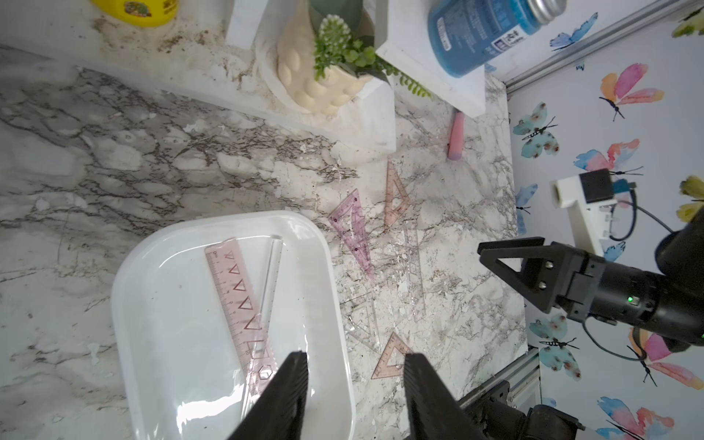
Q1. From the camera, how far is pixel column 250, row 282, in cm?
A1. 26.0 cm

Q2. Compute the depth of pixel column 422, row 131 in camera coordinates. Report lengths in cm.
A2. 47.0 cm

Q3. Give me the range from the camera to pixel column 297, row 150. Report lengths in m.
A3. 0.313 m

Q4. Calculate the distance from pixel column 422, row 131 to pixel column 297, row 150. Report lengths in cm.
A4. 26.8 cm

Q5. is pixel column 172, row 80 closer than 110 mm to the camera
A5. No

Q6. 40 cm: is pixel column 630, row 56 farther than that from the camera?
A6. Yes

